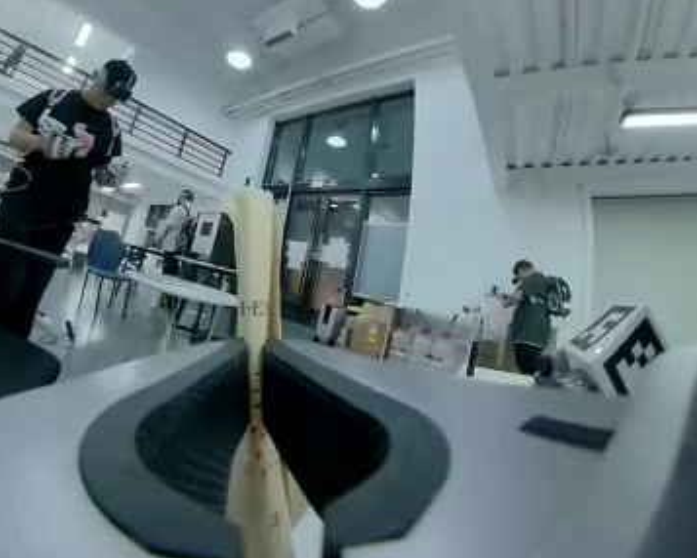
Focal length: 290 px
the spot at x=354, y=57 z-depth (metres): 4.57
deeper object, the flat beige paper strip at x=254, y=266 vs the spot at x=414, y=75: spot at x=414, y=75
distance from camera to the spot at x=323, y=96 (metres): 5.07
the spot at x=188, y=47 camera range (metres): 4.07
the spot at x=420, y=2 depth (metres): 3.54
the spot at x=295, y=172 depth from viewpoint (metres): 5.68
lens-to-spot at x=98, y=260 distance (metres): 2.05
